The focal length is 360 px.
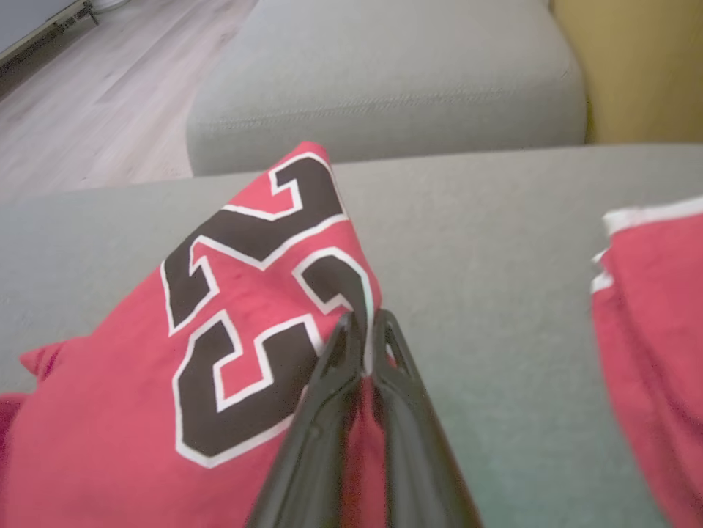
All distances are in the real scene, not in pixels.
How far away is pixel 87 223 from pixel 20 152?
155.4 centimetres

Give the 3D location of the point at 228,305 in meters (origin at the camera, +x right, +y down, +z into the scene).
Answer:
(-0.037, 0.013, 0.110)

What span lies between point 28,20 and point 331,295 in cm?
292.0

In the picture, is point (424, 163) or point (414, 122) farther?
point (414, 122)

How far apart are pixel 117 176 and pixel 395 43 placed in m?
1.014

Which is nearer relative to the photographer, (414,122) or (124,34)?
(414,122)

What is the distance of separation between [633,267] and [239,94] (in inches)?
19.70

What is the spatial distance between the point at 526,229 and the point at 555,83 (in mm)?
313

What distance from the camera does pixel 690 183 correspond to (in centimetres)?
24.3

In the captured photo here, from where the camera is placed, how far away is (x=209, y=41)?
179.7cm

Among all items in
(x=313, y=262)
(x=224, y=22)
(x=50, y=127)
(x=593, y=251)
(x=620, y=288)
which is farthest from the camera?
(x=224, y=22)

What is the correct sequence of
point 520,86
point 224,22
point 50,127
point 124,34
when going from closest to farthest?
1. point 520,86
2. point 50,127
3. point 224,22
4. point 124,34

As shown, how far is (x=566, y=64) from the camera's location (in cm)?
44.7

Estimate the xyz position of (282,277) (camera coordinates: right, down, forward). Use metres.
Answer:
(-0.020, 0.004, 0.106)

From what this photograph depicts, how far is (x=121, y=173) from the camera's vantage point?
114.1 cm

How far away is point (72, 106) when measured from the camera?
1.600 m

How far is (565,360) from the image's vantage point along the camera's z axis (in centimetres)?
16.8

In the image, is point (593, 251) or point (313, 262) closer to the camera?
point (313, 262)

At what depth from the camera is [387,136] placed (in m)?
0.466

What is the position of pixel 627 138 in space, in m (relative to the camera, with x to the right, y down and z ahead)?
(0.318, -0.145, 0.410)

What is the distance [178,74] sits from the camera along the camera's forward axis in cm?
158.5

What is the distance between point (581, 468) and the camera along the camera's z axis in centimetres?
13.8

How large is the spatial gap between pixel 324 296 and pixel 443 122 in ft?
1.339
